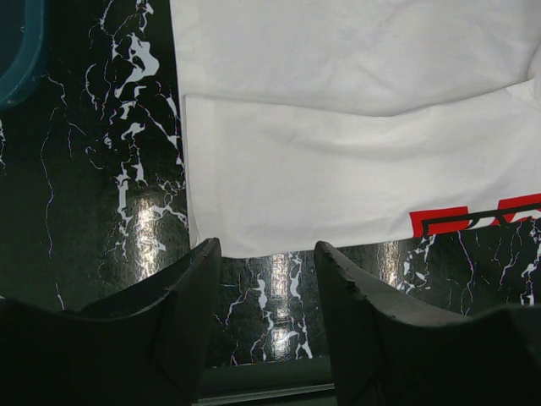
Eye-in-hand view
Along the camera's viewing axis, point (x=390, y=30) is 0.333m out.
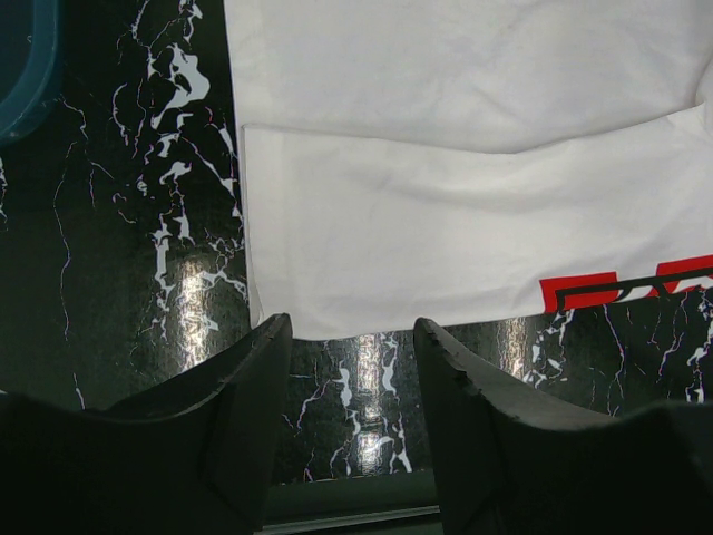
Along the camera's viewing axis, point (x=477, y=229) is 0.333m out.
